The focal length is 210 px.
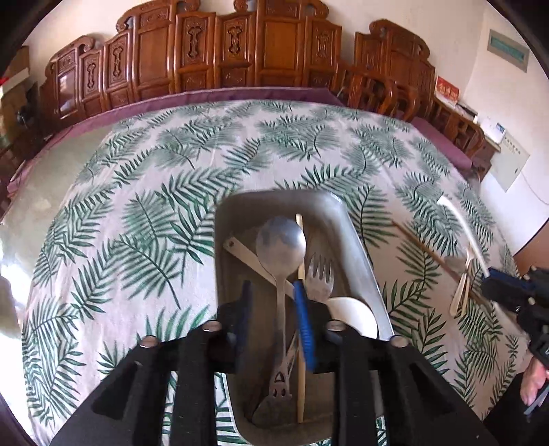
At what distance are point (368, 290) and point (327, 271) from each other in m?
0.04

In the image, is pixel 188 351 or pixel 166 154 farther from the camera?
pixel 166 154

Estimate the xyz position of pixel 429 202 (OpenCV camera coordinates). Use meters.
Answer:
(0.283, -0.056, 0.306)

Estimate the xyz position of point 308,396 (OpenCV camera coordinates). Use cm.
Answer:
(2.9, 13.7, 13.7)

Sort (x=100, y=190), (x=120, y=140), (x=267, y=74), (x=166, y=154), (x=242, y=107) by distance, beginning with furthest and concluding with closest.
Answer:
(x=267, y=74) > (x=242, y=107) > (x=120, y=140) > (x=166, y=154) > (x=100, y=190)

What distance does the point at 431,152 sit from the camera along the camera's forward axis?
46.0 cm

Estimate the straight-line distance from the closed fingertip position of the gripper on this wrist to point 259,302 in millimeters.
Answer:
66

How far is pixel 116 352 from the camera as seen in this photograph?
0.14 meters

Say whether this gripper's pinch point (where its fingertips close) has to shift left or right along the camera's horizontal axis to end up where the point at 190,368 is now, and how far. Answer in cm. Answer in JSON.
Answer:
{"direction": "left", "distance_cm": 2.7}

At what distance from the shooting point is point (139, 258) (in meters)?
0.20

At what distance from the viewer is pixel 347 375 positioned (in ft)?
0.18

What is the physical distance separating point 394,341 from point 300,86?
1265mm

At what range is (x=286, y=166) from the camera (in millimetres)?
314

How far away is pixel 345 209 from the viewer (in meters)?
0.19

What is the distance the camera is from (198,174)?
11.34 inches

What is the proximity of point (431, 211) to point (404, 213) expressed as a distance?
7.6 cm

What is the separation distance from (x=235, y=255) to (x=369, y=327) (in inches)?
5.45

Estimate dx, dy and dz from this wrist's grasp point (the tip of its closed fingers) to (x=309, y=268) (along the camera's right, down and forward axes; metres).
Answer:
(0.033, -0.003, 0.059)

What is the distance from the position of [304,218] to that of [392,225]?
13.5 centimetres

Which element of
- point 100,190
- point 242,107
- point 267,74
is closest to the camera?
point 100,190

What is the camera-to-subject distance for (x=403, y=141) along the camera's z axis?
1.495 feet

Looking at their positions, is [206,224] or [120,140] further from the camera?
[120,140]

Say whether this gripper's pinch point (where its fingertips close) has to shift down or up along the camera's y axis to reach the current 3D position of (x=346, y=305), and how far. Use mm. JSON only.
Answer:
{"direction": "down", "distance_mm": 27}

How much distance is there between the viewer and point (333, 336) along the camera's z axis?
7.4 cm

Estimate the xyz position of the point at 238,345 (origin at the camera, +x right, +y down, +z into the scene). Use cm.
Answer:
(-1.4, 4.5, 7.5)

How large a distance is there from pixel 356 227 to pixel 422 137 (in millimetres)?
560

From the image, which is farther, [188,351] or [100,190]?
[100,190]
